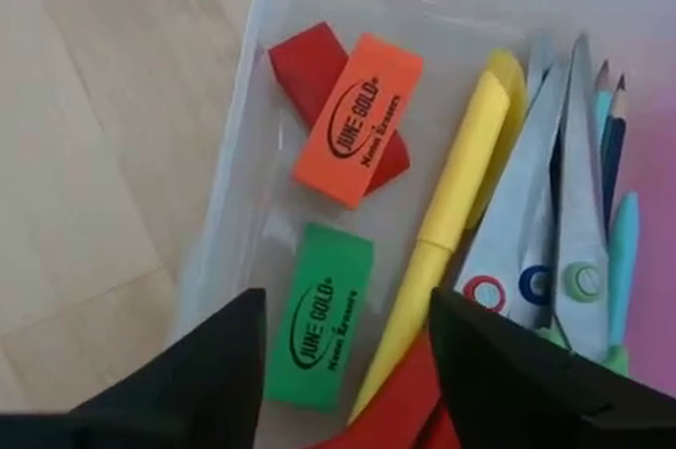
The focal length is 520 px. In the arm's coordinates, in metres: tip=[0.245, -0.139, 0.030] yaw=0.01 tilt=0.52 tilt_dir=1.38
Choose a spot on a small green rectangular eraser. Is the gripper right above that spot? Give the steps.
Small green rectangular eraser: pixel (311, 351)
Going straight down, the gripper lands at: (324, 304)
Error right in the image: about -0.004 m
Error up in the image: about -0.012 m
Image right, in the arm's axes = (cos(yaw), sin(yaw)) = (cos(0.01), sin(0.01)) = (1.000, 0.010)
Image up, in the arm's axes = (-sin(yaw), cos(yaw)) = (-0.010, 1.000)
Move = error right * image right + error up * image up = -0.004 * (1.000, 0.010) + (-0.012) * (-0.010, 1.000) = (-0.004, -0.012) m
Target = tip + move = (0.245, -0.139) + (-0.004, -0.012) = (0.241, -0.151) m
Length of the move = sqrt((-0.004)^2 + (-0.012)^2) = 0.013 m
Lined up (within 0.02 m)? 0.013 < 0.02, so yes
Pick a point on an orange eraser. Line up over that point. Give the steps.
Orange eraser: pixel (367, 102)
Going straight down, the gripper lands at: (324, 304)
Error right in the image: about 0.010 m
Error up in the image: about 0.053 m
Image right, in the arm's axes = (cos(yaw), sin(yaw)) = (cos(0.01), sin(0.01)) = (1.000, 0.010)
Image up, in the arm's axes = (-sin(yaw), cos(yaw)) = (-0.010, 1.000)
Move = error right * image right + error up * image up = 0.010 * (1.000, 0.010) + 0.053 * (-0.010, 1.000) = (0.009, 0.053) m
Target = tip + move = (0.245, -0.139) + (0.009, 0.053) = (0.254, -0.086) m
Length of the move = sqrt(0.009^2 + 0.053^2) = 0.054 m
Lined up before the move (within 0.02 m)? 0.054 >= 0.02, so no
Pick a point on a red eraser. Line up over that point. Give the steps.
Red eraser: pixel (306, 58)
Going straight down, the gripper lands at: (324, 304)
Error right in the image: about -0.005 m
Error up in the image: about 0.068 m
Image right, in the arm's axes = (cos(yaw), sin(yaw)) = (cos(0.01), sin(0.01)) = (1.000, 0.010)
Image up, in the arm's axes = (-sin(yaw), cos(yaw)) = (-0.010, 1.000)
Move = error right * image right + error up * image up = -0.005 * (1.000, 0.010) + 0.068 * (-0.010, 1.000) = (-0.006, 0.068) m
Target = tip + move = (0.245, -0.139) + (-0.006, 0.068) = (0.239, -0.071) m
Length of the move = sqrt((-0.006)^2 + 0.068^2) = 0.068 m
Lined up before the move (within 0.02 m)? 0.068 >= 0.02, so no
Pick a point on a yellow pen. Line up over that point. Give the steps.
Yellow pen: pixel (466, 163)
Going straight down, the gripper lands at: (324, 304)
Error right in the image: about 0.040 m
Error up in the image: about 0.040 m
Image right, in the arm's axes = (cos(yaw), sin(yaw)) = (cos(0.01), sin(0.01)) = (1.000, 0.010)
Image up, in the arm's axes = (-sin(yaw), cos(yaw)) = (-0.010, 1.000)
Move = error right * image right + error up * image up = 0.040 * (1.000, 0.010) + 0.040 * (-0.010, 1.000) = (0.040, 0.040) m
Target = tip + move = (0.245, -0.139) + (0.040, 0.040) = (0.285, -0.099) m
Length of the move = sqrt(0.040^2 + 0.040^2) = 0.057 m
Lined up before the move (within 0.02 m)? 0.057 >= 0.02, so no
